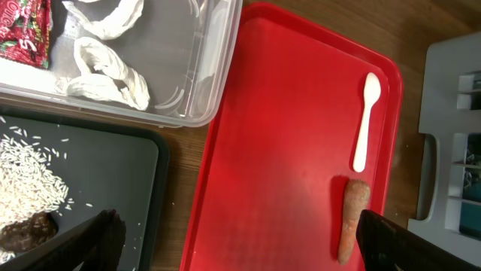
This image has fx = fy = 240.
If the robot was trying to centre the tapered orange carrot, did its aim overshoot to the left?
yes
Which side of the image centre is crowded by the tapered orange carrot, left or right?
right
